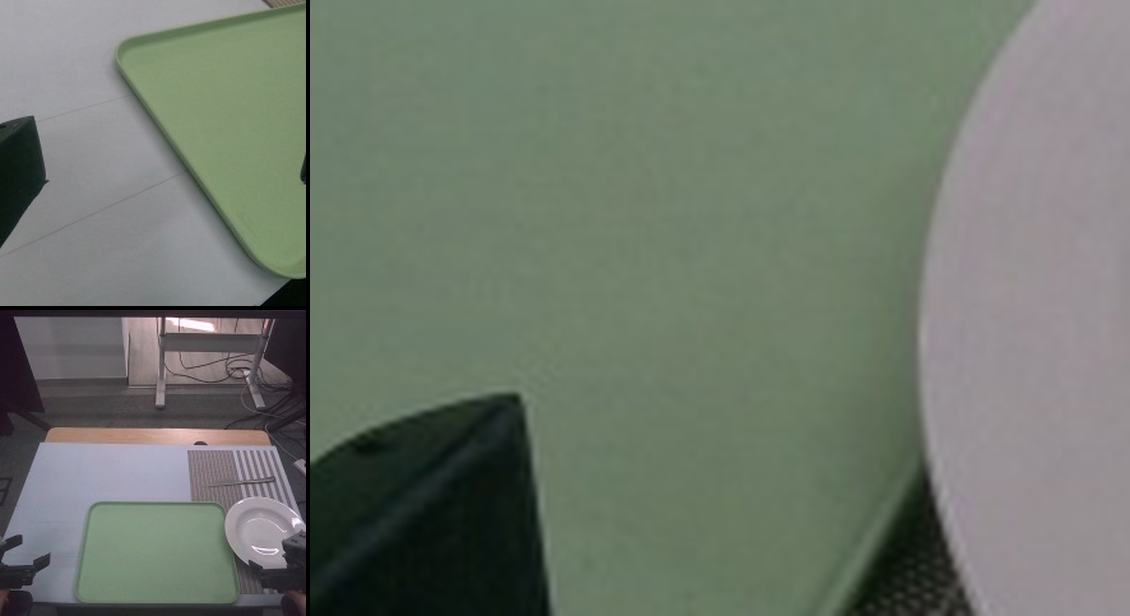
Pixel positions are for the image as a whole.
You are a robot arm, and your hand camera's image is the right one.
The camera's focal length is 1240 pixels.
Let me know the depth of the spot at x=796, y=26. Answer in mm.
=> 255 mm.
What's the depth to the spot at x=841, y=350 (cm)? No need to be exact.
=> About 21 cm from the camera.
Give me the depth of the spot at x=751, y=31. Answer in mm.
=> 258 mm or so.
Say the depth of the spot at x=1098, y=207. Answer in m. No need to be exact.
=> 0.18 m.
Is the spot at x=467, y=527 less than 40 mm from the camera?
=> No
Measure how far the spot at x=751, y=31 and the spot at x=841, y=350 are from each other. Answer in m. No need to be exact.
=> Looks like 0.08 m.
